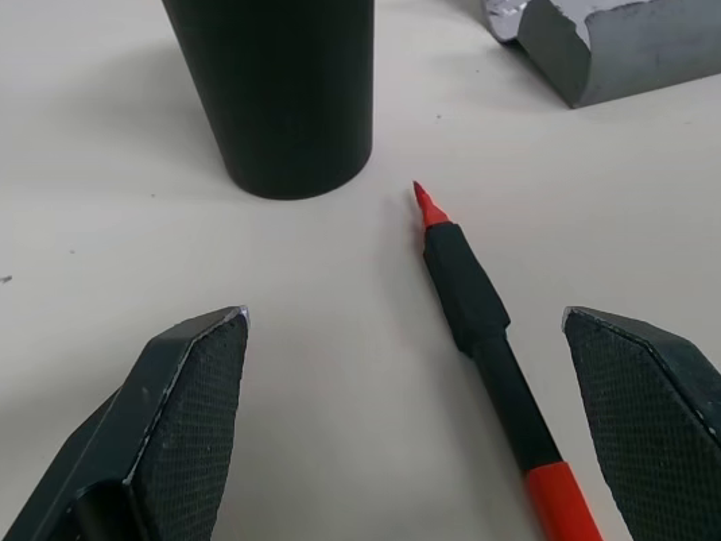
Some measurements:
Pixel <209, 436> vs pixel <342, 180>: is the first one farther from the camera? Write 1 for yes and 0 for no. 0
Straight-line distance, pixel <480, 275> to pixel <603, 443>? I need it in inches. about 3.0 inches
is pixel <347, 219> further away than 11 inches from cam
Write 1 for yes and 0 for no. 0
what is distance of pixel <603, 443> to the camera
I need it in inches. about 3.5 inches
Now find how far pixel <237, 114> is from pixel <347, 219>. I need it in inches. about 2.1 inches
